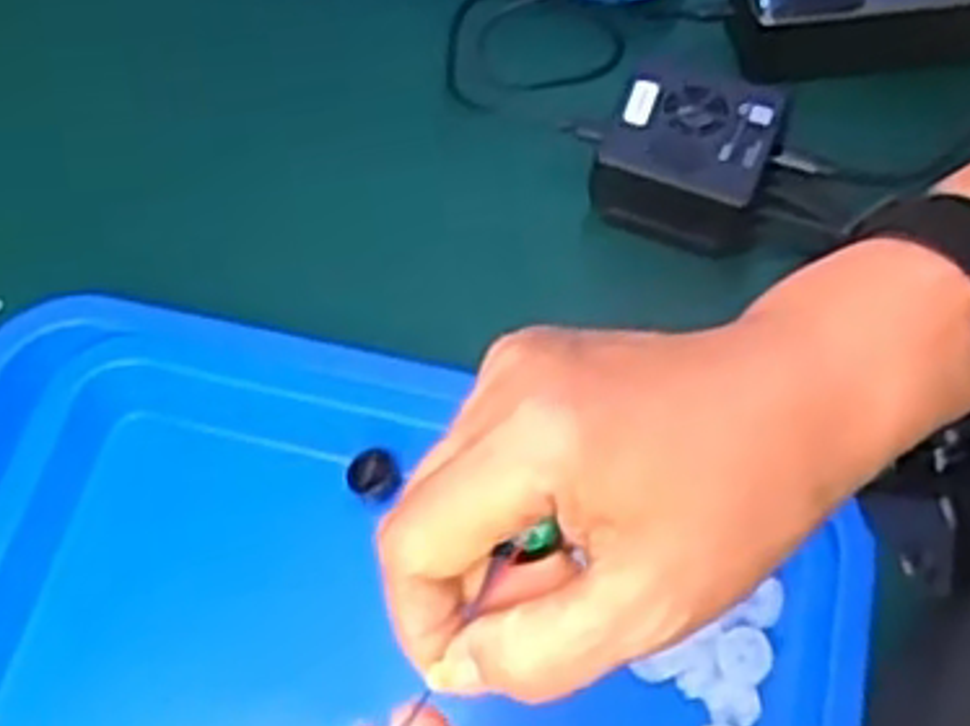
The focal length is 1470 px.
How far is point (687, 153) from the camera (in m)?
0.676
